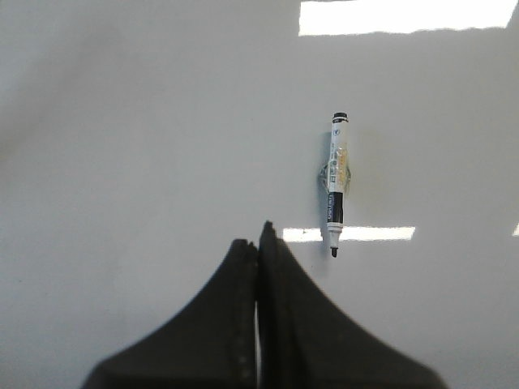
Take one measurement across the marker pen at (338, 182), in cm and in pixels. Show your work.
Physical size ≈ 12.8 cm
Edges: (338, 113), (338, 248)
Size in pixels = 248 − 113 = 135 px
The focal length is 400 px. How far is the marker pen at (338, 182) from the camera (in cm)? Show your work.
Distance from the camera = focal length × physical size / size in pixels = 400 × 12.8 / 135 = 37.9 cm
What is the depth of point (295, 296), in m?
0.087
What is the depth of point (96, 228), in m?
0.373
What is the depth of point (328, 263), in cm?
37.1
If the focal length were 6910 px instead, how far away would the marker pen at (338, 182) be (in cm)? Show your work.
Distance from the camera = focal length × physical size / size in pixels = 6910 × 12.8 / 135 = 655.2 cm
